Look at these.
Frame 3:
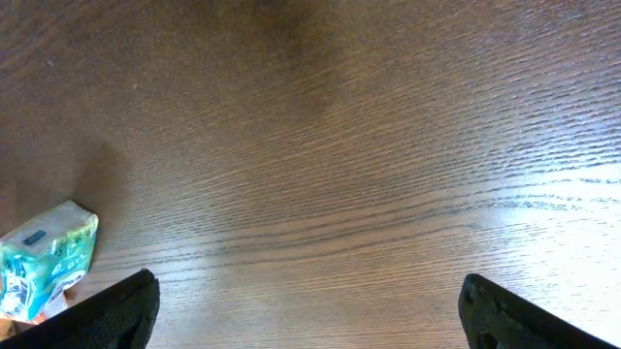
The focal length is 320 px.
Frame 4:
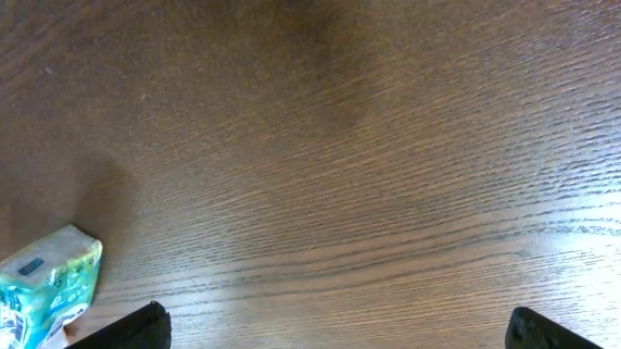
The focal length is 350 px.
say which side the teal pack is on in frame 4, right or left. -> left
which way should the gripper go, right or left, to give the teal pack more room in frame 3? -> right
